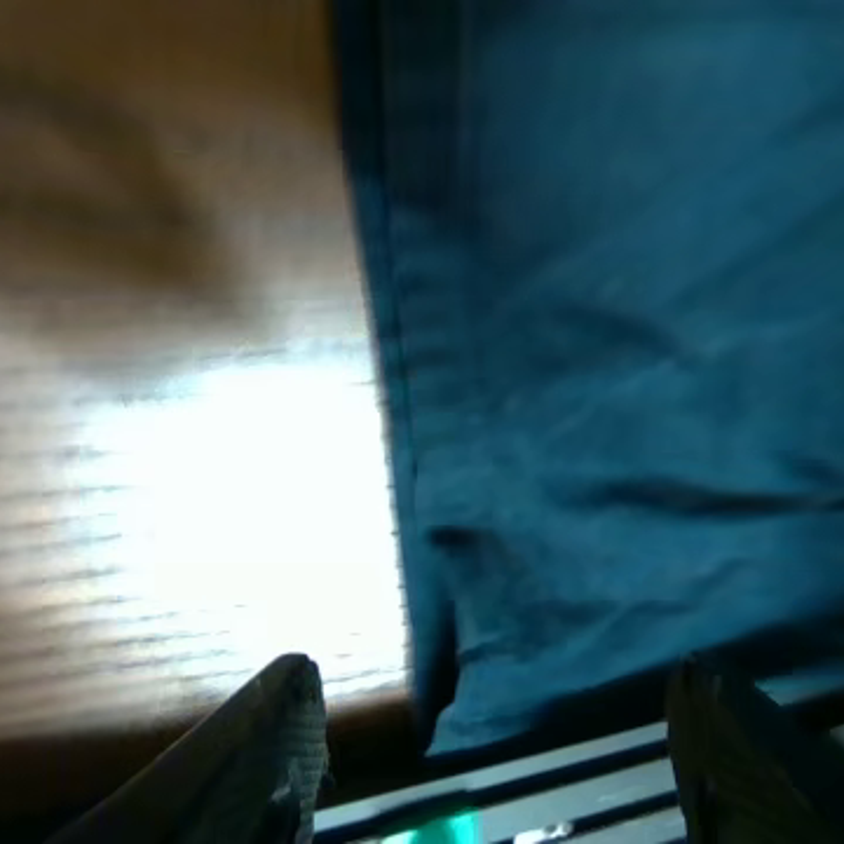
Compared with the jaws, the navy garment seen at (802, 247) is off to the right.
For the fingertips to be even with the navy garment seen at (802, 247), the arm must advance 4 in.
